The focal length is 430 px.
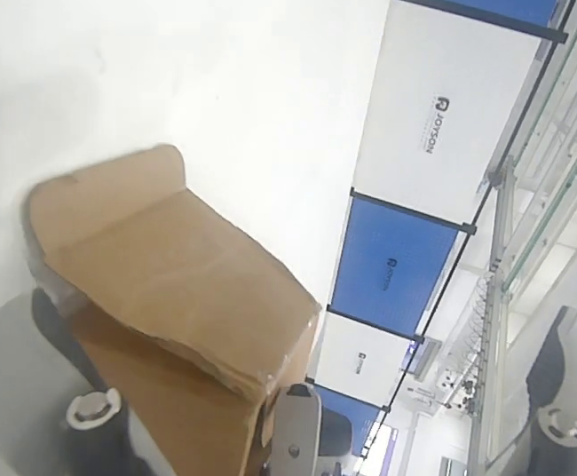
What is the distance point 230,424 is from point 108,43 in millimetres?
127

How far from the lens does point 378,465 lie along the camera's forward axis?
6482 millimetres

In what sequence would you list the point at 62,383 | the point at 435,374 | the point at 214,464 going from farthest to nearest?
the point at 435,374 → the point at 214,464 → the point at 62,383

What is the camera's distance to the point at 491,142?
3.001 metres

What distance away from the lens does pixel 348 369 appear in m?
4.822

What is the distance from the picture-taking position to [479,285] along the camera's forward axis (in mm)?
6601

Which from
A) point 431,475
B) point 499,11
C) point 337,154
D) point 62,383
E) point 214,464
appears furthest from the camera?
point 431,475

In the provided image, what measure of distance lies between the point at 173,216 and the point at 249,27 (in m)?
0.110

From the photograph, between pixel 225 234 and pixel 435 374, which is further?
pixel 435 374

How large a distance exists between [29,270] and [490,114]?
3266 mm

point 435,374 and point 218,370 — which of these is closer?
point 218,370

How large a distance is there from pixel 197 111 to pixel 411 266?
3.764 m

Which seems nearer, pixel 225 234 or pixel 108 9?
pixel 108 9

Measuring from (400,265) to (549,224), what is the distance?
3359 mm

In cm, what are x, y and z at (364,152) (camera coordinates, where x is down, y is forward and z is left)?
(-68.8, 349.2, -61.4)

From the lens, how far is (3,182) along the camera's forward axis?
0.125 m

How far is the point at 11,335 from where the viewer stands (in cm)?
9.4

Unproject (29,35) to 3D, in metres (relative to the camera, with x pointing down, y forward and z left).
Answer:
(-0.052, 0.120, 0.066)

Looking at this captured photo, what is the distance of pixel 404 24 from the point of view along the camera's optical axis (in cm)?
294.3

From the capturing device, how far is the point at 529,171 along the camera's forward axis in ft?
19.616

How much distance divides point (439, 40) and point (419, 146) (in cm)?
72.6

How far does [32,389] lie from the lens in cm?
8.7

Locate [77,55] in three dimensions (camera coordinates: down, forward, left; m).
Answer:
(-0.053, 0.136, 0.061)
